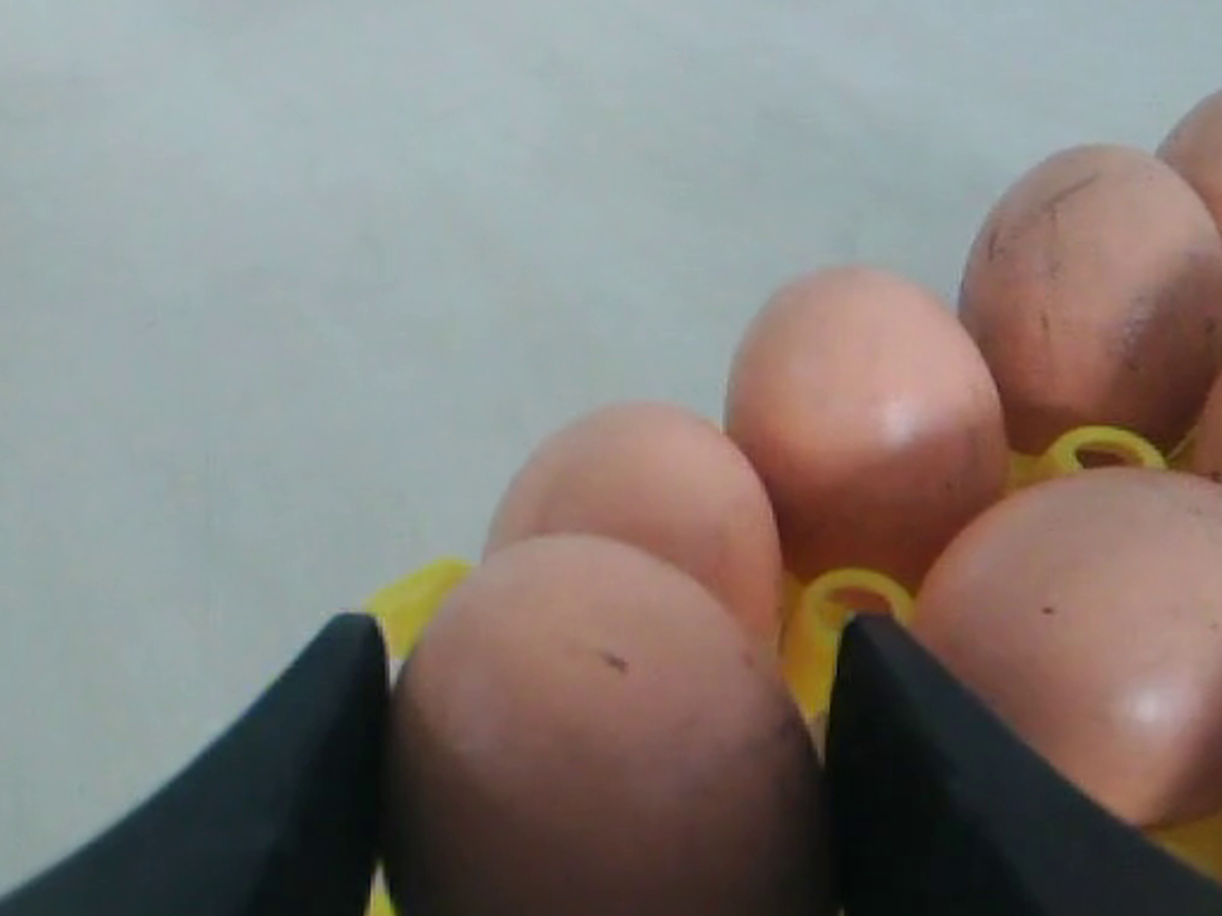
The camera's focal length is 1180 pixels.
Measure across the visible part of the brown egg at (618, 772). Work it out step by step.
Physical size ≈ 3.8 cm
Edge pixels: (388, 772), (819, 772)
Size in the image = 819 - 388 = 431 px
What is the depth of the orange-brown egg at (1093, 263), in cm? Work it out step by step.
Physical size ≈ 4.8 cm
Edge pixels: (1089, 146), (1099, 423)
Size in the image = sqrt((1099 - 1089)^2 + (423 - 146)^2) = 277 px
Distance from the camera = focal length * physical size / size in the image = 1180 * 4.8 / 277 = 20.4 cm
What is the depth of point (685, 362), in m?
0.289
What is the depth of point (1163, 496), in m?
0.145
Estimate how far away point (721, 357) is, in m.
0.288
